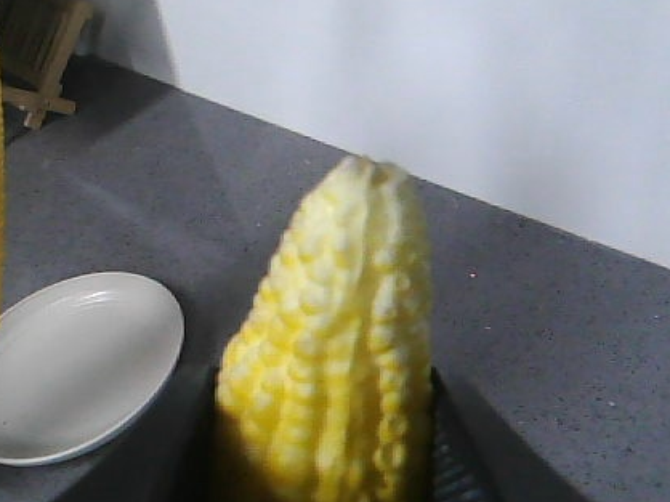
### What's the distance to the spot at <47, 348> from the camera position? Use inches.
The camera is 27.2in from the spot at <47, 348>.

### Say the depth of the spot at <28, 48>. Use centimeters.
About 107.8cm from the camera.

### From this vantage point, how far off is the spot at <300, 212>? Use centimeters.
Close to 10.7cm.

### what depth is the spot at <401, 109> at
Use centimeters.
Depth: 74.4cm.

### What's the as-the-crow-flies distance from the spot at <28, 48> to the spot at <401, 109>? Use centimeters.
Roughly 60.4cm.

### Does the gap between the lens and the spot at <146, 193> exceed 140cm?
nope

